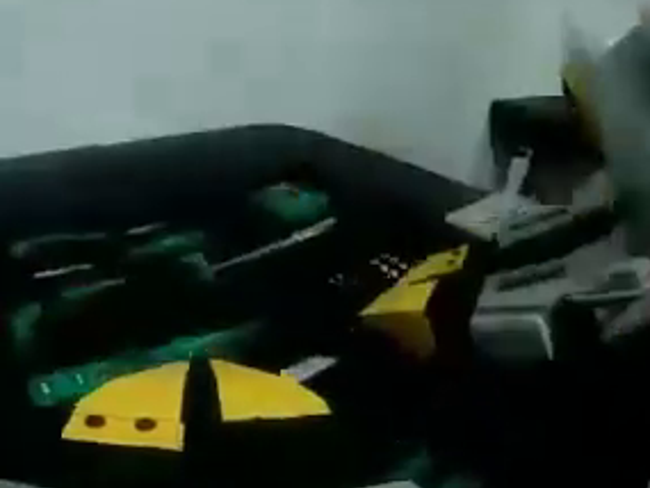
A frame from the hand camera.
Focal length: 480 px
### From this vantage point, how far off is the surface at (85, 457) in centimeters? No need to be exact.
Around 7 centimetres

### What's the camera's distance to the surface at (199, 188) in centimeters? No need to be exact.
Around 37 centimetres

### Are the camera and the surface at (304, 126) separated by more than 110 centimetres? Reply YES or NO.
NO

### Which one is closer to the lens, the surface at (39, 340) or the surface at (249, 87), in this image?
The surface at (39, 340)

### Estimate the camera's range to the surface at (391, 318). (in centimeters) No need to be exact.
Around 19 centimetres

